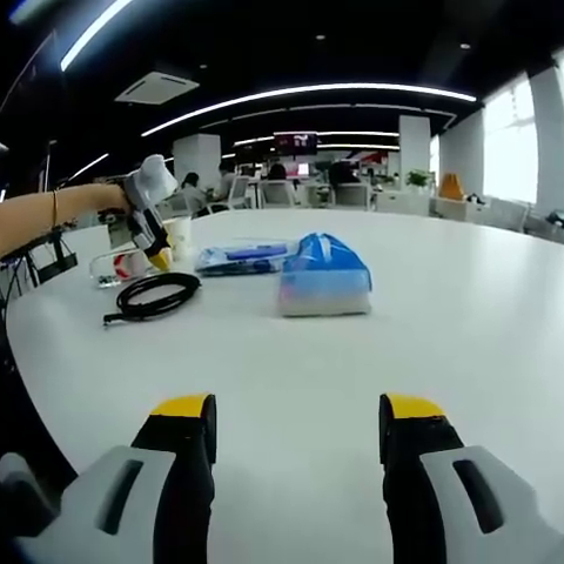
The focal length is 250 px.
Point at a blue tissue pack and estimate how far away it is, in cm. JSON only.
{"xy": [326, 281], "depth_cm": 26.9}
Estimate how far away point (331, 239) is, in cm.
31.3
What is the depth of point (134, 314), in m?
0.273
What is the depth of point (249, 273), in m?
0.416
